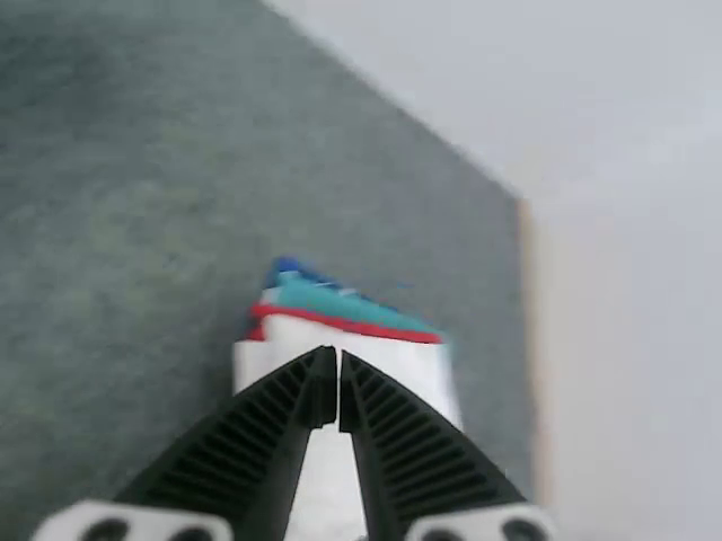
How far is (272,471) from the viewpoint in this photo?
88 millimetres

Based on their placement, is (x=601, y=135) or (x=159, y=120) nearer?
(x=159, y=120)

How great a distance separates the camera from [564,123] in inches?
24.24

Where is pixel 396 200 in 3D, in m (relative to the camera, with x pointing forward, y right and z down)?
(0.513, 0.025, -0.072)

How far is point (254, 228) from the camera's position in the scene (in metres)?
0.396

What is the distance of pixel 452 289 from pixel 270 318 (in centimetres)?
24.4

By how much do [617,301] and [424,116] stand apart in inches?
12.67

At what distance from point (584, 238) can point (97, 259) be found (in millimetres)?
571

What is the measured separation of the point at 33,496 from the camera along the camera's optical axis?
257mm

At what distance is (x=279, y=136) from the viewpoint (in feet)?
1.450

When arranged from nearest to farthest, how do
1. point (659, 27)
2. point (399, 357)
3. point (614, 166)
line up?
point (399, 357)
point (659, 27)
point (614, 166)

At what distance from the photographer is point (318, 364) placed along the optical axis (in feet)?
0.400

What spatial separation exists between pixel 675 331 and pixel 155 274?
527 millimetres

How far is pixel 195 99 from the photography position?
40.0 centimetres

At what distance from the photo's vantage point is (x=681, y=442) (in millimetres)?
519

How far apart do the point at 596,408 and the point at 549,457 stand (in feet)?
0.255

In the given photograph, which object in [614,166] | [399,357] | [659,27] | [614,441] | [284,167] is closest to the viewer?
[399,357]

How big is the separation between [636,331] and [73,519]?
624mm

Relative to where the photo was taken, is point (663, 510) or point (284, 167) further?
point (663, 510)

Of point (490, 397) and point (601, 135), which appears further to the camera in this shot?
point (601, 135)

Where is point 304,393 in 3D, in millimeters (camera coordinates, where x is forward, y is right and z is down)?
(112, -15, 27)

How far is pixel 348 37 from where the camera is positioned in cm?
53.8

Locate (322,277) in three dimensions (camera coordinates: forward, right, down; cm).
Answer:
(39.4, -3.8, 0.5)
